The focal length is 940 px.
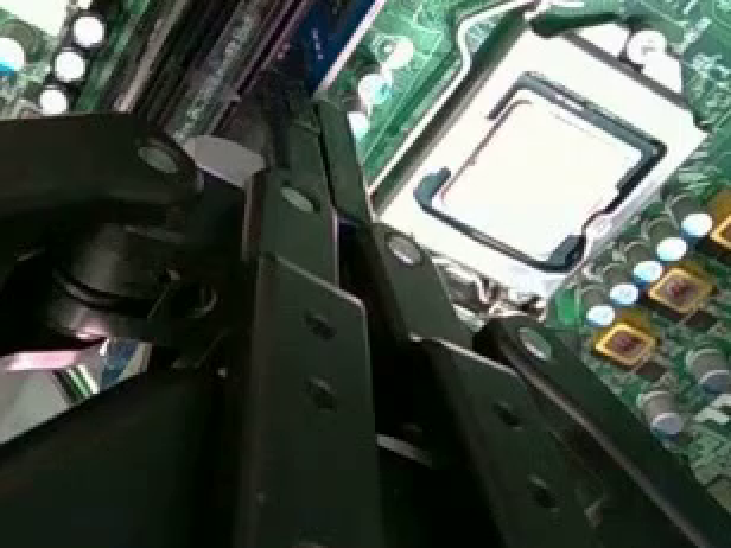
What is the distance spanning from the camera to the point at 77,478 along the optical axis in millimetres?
74

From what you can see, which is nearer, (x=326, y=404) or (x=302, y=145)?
(x=326, y=404)

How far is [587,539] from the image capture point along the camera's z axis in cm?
9.1

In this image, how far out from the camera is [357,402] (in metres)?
0.091

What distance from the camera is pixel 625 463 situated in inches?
4.56

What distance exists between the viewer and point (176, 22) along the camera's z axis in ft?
0.564

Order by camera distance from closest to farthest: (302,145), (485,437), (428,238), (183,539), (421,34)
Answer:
1. (183,539)
2. (485,437)
3. (302,145)
4. (421,34)
5. (428,238)

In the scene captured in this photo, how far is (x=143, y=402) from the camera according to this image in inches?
3.38

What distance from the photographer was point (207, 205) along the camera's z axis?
12.3 cm

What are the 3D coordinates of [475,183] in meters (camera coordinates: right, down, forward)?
(0.022, -0.019, 0.202)

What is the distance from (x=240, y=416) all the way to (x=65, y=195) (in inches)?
1.40

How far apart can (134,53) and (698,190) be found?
12.2 centimetres

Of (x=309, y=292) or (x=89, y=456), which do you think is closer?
(x=89, y=456)

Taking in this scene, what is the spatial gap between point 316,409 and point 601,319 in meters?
0.148

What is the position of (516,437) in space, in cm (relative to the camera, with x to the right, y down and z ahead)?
(1.5, 1.6, 10.0)

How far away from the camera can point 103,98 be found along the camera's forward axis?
0.180 m

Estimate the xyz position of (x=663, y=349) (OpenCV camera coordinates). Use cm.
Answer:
(7.0, 1.8, 24.0)

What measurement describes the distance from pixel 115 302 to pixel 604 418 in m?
0.062

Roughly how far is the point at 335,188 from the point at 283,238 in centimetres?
3.0

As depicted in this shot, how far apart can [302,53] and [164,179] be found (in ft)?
0.249

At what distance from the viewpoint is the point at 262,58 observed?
18.3cm

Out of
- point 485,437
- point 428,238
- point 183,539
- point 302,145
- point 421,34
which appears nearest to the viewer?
point 183,539

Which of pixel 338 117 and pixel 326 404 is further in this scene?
pixel 338 117
